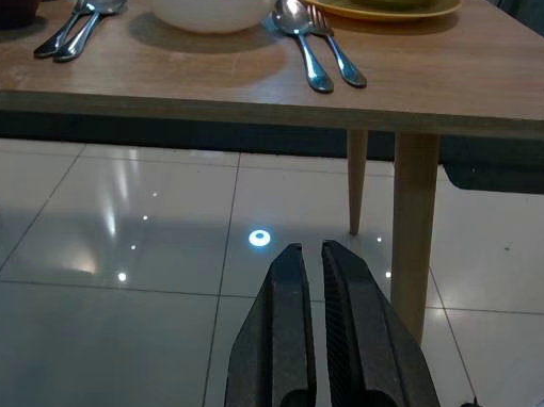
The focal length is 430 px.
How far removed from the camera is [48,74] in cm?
33.5

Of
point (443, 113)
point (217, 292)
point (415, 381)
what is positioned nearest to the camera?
point (415, 381)

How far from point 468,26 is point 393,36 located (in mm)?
110

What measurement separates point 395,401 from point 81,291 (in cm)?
113.6

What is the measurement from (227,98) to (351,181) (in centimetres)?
86.9

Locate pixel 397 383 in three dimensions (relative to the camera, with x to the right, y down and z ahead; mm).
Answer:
(19, 28, 67)

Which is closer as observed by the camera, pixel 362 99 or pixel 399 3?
pixel 362 99

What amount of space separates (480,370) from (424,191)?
0.71 metres

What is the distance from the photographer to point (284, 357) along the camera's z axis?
2.73 inches

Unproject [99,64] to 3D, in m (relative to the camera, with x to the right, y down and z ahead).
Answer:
(-0.142, -0.115, 0.354)

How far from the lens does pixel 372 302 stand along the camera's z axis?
0.264ft

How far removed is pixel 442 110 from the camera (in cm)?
30.9

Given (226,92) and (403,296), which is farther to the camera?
(403,296)

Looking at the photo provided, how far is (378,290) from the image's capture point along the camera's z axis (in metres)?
0.09

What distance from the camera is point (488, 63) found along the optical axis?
0.39 meters

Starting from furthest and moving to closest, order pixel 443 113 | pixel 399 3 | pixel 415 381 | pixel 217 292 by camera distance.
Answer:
pixel 217 292, pixel 399 3, pixel 443 113, pixel 415 381

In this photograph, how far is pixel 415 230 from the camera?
1.590 feet

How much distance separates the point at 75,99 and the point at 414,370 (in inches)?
12.28

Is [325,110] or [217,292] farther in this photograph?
[217,292]

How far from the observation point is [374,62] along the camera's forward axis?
1.252 ft

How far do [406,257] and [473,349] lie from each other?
66.9 cm

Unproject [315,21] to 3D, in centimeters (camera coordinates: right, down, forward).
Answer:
(4.4, -18.4, 43.6)

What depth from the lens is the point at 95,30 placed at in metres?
0.42
